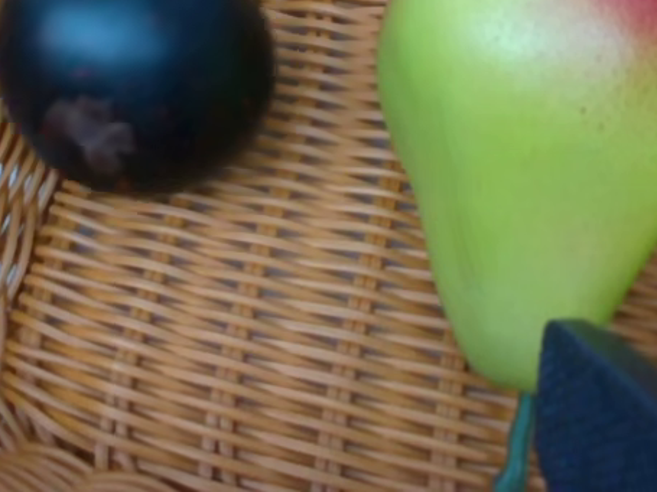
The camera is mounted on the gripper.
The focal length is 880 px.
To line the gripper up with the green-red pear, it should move 5.7 cm right and 1.7 cm up.
